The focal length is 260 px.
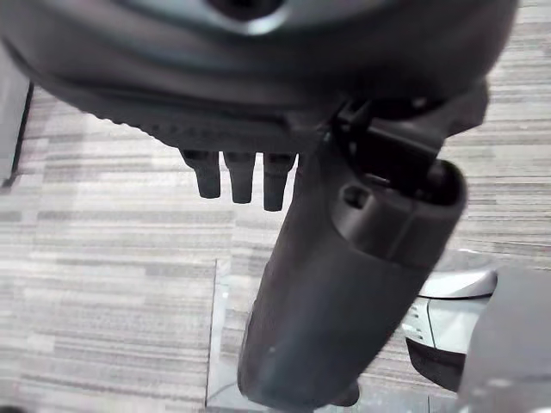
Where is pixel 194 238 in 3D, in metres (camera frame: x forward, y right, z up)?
(0.653, -0.208, -0.061)

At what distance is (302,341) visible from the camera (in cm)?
8.0

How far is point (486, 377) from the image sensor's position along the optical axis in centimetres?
15.5

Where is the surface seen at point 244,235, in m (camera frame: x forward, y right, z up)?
(0.638, -0.080, -0.051)

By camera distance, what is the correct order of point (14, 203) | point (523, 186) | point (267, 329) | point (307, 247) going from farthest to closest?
point (14, 203) > point (523, 186) > point (267, 329) > point (307, 247)

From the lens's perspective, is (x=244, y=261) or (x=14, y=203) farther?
(x=14, y=203)

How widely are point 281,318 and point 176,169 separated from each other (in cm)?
67.7

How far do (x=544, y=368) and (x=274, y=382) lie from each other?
151mm

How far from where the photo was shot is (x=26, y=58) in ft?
0.17

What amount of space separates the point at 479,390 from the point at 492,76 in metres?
0.80

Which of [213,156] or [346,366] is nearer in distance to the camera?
[346,366]

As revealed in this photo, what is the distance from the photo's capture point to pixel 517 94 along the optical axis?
2.092 ft

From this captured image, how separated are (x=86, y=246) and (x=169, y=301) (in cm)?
27.4

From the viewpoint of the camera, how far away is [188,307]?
62.8cm

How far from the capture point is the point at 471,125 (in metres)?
0.06

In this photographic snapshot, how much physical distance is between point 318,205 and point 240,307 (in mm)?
601

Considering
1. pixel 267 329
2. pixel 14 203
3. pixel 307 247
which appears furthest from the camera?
pixel 14 203

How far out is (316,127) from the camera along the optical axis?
0.223ft

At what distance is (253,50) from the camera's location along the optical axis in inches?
1.87

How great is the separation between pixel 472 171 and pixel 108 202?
919 mm

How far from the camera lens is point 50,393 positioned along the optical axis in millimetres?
632

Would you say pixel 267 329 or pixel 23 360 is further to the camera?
pixel 23 360

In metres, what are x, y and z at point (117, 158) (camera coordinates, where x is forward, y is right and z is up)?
(0.715, -0.439, 0.154)
